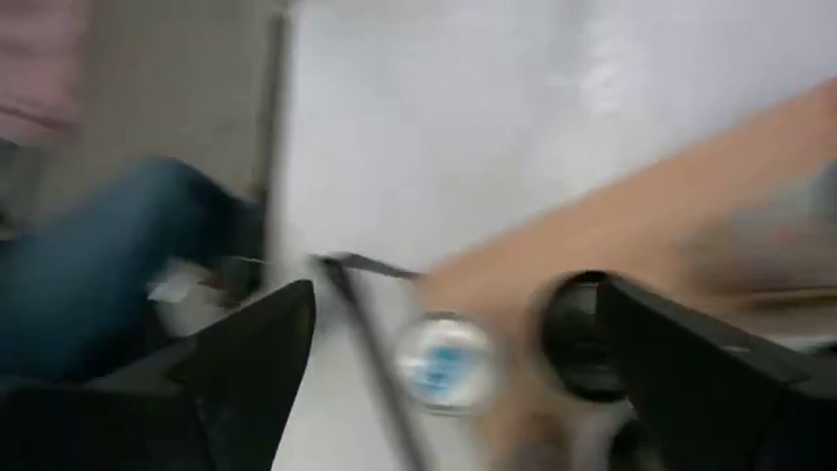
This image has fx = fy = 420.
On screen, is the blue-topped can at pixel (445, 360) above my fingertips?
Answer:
no
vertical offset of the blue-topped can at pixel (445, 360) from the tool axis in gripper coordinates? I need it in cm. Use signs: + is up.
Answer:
-7.7
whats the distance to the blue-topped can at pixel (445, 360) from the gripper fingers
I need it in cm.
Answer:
11.1
